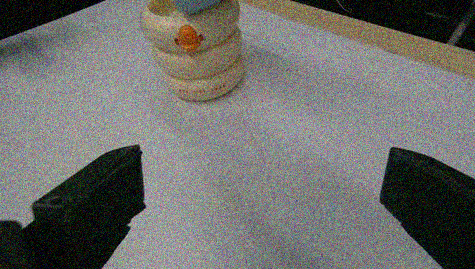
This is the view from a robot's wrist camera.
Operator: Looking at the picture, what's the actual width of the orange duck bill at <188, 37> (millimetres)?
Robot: 17mm
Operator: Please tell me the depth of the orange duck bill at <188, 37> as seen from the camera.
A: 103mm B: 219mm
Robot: B
